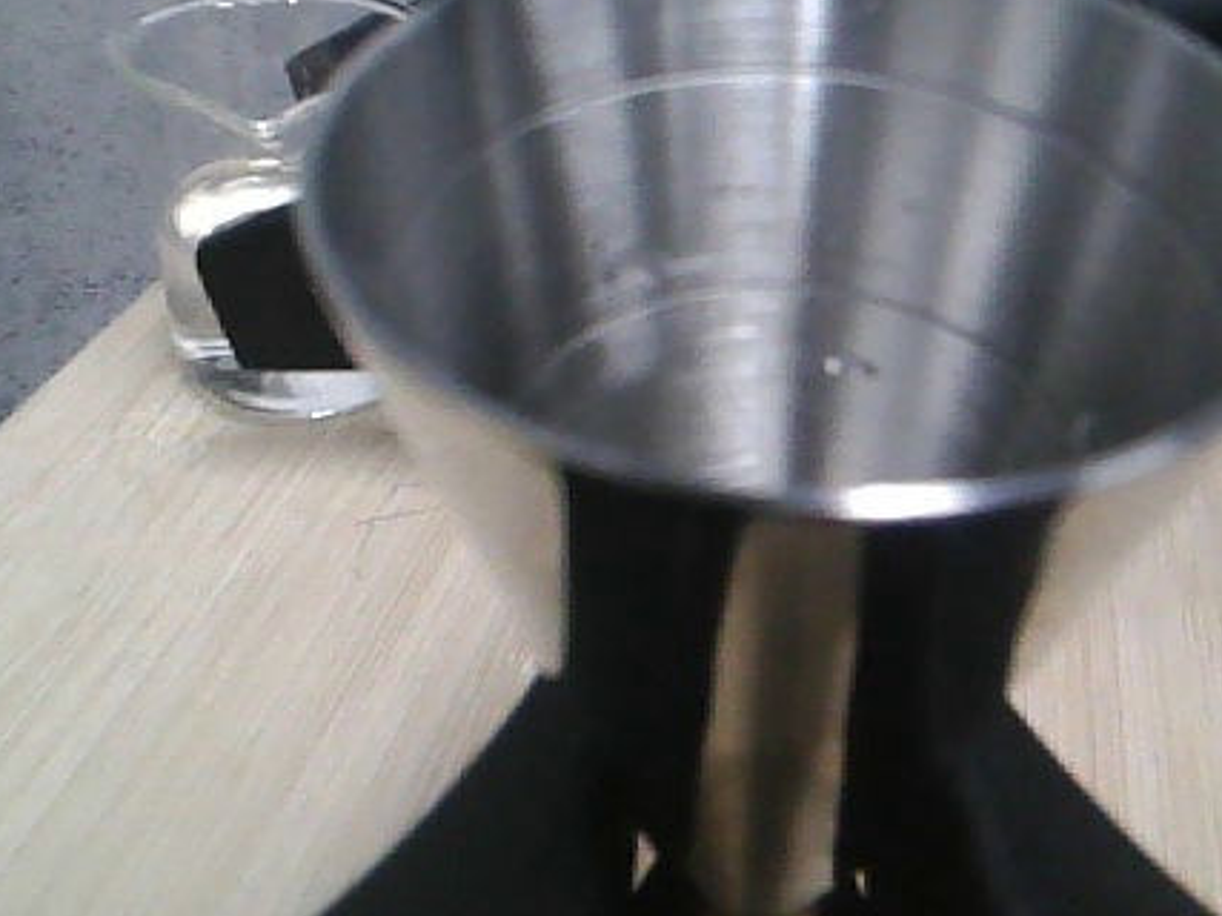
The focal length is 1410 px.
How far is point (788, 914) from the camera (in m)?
0.09
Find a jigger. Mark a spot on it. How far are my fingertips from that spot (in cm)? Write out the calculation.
Where the fingertips would meet: at (760, 710), depth ≈ 11.6 cm
Jigger: at (799, 281), depth ≈ 9.3 cm
Ahead = object depth - fingertip depth = 9.3 - 11.6 = -2.3 cm
Right of the fingertips ≈ 0.3 cm
Down from the fingertips ≈ -3.5 cm
Distance = √(ahead² + right² + down²) = √((-2.3)² + 0.3² + (-3.5)²) = 4.2 cm
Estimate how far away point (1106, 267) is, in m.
0.08
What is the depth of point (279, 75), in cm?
23.0
